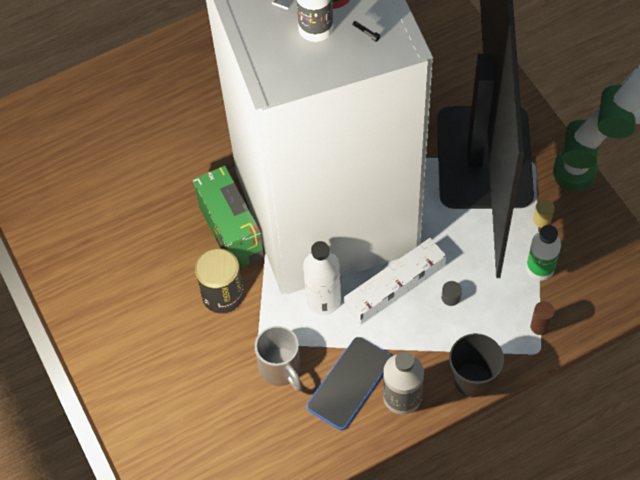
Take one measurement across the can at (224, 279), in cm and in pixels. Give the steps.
Real span: about 7.0 cm
Edge pixels: (199, 286), (240, 276)
Span in pixels = sqrt((240 - 199)^2 + (286 - 276)^2) = 42 px
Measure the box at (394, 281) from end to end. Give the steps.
Real span: about 19.4 cm
Edge pixels: (350, 312), (440, 249)
Span in pixels = sqrt((440 - 350)^2 + (312 - 249)^2) = 110 px
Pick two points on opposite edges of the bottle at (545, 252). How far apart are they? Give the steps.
Real span: about 4.7 cm
Edge pixels: (530, 249), (558, 255)
Span in pixels = sqrt((558 - 530)^2 + (255 - 249)^2) = 29 px
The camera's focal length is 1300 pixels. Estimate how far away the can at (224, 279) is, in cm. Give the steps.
Depth = focal length * real span / span in pixels = 1300 * 7.0 / 42 = 216.7 cm
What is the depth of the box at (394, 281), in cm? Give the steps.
Depth = focal length * real span / span in pixels = 1300 * 19.4 / 110 = 229.3 cm
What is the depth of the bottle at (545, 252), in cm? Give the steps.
Depth = focal length * real span / span in pixels = 1300 * 4.7 / 29 = 210.7 cm
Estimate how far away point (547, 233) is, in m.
2.176
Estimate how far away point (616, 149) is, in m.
3.140
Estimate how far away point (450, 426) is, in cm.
216.0
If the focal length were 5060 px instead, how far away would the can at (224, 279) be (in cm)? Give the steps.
Depth = focal length * real span / span in pixels = 5060 * 7.0 / 42 = 843.3 cm
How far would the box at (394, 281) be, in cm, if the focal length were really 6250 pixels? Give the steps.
Depth = focal length * real span / span in pixels = 6250 * 19.4 / 110 = 1102.3 cm
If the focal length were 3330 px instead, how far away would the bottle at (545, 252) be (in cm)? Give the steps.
Depth = focal length * real span / span in pixels = 3330 * 4.7 / 29 = 539.7 cm
